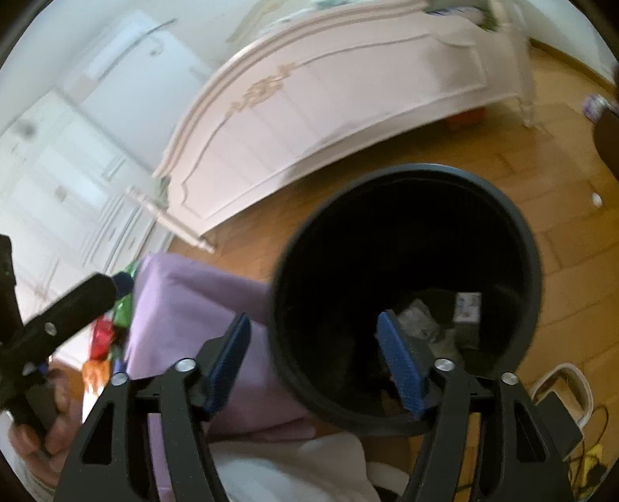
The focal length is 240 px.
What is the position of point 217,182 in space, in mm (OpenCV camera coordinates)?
(-428, -325, 1056)

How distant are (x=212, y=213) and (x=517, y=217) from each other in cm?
131.0

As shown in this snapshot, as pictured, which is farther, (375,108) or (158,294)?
(375,108)

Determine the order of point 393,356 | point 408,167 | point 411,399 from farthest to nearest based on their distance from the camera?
point 408,167 → point 393,356 → point 411,399

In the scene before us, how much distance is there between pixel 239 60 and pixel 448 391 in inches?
34.46

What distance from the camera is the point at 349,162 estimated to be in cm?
111.3

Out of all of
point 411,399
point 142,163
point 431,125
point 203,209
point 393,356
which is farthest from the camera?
point 142,163

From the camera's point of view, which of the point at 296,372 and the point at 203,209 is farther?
the point at 203,209

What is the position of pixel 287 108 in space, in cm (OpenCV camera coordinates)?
(-8.0, -50.5, 75.9)

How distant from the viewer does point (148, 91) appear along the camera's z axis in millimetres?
1860

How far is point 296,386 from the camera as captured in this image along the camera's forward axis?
0.616 feet

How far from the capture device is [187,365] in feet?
0.232

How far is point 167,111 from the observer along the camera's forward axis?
210.3 centimetres

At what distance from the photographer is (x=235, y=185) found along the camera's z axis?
1079 mm

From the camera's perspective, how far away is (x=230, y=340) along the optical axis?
90 millimetres

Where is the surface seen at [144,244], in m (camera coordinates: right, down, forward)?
(-1.649, -0.075, 2.046)

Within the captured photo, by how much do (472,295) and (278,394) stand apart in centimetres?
29.6

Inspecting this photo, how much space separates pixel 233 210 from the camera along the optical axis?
4.023 ft

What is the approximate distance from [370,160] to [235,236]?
2.878ft

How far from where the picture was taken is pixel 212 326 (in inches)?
8.82

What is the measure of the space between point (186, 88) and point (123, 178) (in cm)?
125.1

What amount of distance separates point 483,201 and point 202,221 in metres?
1.360

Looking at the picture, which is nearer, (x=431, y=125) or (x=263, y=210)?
(x=431, y=125)
